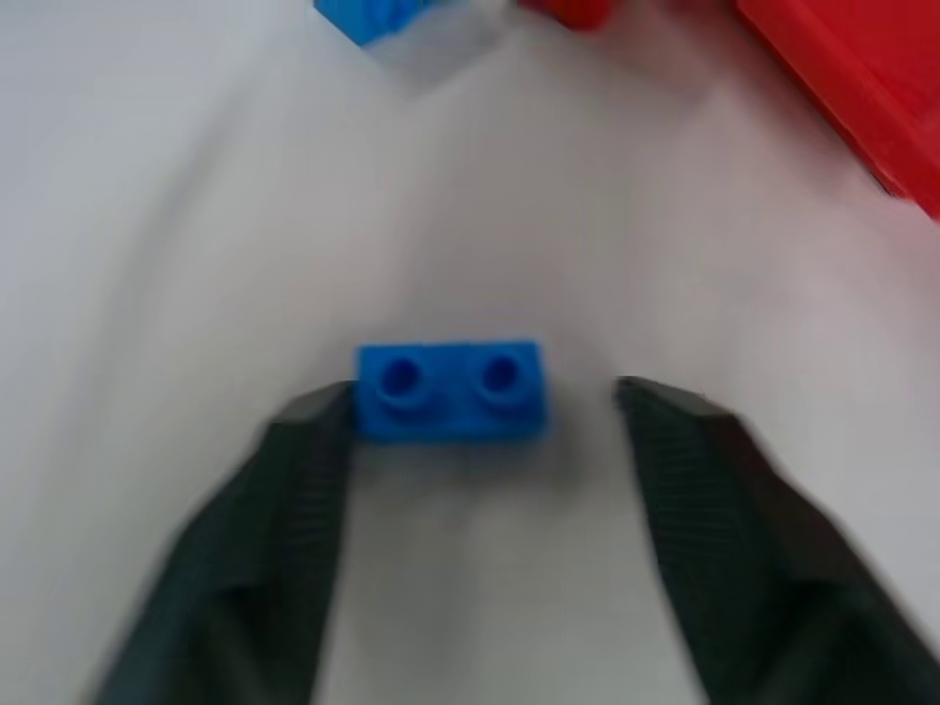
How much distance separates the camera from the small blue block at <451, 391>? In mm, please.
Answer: The depth is 99 millimetres.
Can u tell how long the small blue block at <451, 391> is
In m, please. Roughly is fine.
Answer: Best guess, 0.03 metres.
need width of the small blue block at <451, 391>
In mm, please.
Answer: About 17 millimetres.
